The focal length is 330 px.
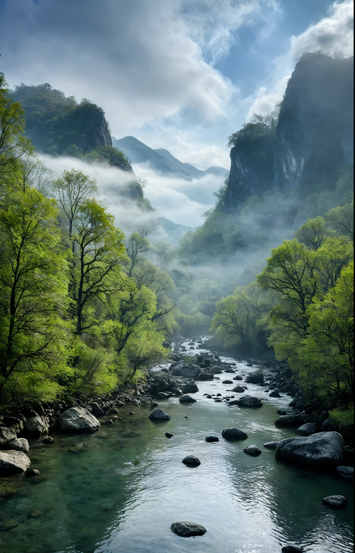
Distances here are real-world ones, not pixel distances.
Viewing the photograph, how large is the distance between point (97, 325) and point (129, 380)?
6.67 meters

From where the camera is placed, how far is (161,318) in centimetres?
5128

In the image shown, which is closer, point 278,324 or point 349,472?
point 349,472

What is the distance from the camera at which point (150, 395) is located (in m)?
31.5

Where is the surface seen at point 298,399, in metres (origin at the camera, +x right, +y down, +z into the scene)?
(10.20, 10.36, 27.70)

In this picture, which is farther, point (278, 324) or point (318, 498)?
point (278, 324)

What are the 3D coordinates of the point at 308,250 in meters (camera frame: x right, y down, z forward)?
(13.74, -2.73, 34.47)

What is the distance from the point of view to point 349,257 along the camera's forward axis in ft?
105

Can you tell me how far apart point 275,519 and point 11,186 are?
2315 cm

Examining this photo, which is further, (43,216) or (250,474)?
(43,216)

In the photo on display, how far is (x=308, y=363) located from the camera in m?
21.8

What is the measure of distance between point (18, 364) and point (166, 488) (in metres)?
9.23

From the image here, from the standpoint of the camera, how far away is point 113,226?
80.5 ft

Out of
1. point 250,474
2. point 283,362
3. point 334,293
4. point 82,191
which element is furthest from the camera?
point 283,362

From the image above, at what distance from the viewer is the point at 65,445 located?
57.2 ft

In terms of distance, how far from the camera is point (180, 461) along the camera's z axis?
652 inches

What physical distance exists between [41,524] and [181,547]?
451 centimetres

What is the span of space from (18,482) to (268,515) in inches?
376

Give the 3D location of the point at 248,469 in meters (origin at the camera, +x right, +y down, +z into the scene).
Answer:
(3.37, 9.16, 15.68)

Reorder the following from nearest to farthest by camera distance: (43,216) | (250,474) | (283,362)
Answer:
(250,474) → (43,216) → (283,362)

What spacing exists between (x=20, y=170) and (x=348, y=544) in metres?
25.7

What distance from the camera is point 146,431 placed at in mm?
20766

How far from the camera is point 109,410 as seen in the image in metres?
24.7
